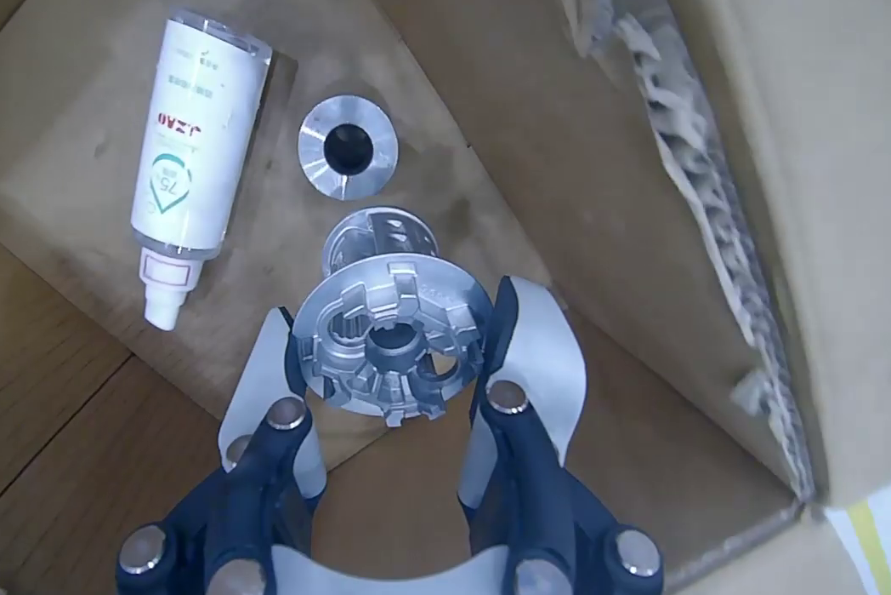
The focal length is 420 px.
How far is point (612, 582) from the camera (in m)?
0.069
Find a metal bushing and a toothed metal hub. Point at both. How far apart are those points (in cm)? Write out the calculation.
Metal bushing: at (348, 144), depth ≈ 19.7 cm
Toothed metal hub: at (387, 339), depth ≈ 11.9 cm
Gap in the image plane ≈ 8.8 cm
Depth gap = 19.7 − 11.9 = 7.8 cm
Distance = √(gap in the image plane² + depth gap²) = √(8.8² + 7.8²) = 11.8 cm
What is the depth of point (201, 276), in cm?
22.8
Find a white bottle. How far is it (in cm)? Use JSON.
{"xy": [196, 158], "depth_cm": 17.2}
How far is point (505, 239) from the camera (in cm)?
24.2
